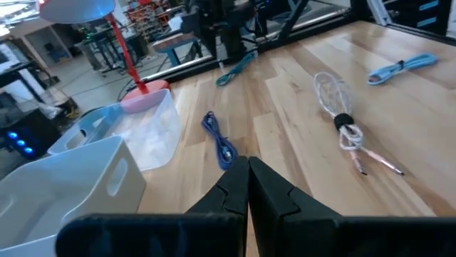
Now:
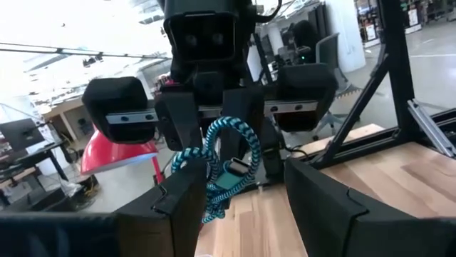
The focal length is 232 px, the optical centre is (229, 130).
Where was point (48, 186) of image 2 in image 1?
[25, 107]
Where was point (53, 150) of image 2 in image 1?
[21, 71]
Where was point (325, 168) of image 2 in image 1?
[281, 46]
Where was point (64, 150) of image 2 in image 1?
[35, 75]
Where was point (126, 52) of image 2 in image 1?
out of view
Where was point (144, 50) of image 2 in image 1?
out of view
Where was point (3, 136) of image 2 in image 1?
out of view
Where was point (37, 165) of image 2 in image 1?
[7, 86]
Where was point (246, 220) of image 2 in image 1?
[206, 86]
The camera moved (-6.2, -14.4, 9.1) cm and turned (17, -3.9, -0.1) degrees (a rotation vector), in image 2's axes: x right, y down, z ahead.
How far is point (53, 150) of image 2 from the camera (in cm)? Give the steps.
Same point in image 1: (21, 71)
Lens distortion: small
Without the rotation = (21, 71) rotated by (-17, 3.9, 0.1) degrees = (53, 142)
Shift in y = 142 - 150 = -8 px, too small to triangulate
Depth: about 381.7 cm
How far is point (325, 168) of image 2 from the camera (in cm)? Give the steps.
Same point in image 1: (281, 46)
Lens distortion: small
Without the rotation = (281, 46) rotated by (-17, 3.9, 0.1) degrees = (294, 118)
Shift in y = 118 - 168 = -50 px
Pixels from centre = 118 - 130 = -12 px
Depth = (focal length * move down - pixels from centre * move ahead) / shift = (232 * (-14.4) - (-12) * 9.1) / (-50) = (-3340.8 - (-109.2)) / (-50) = -3231.6 / (-50) = 64.6 cm
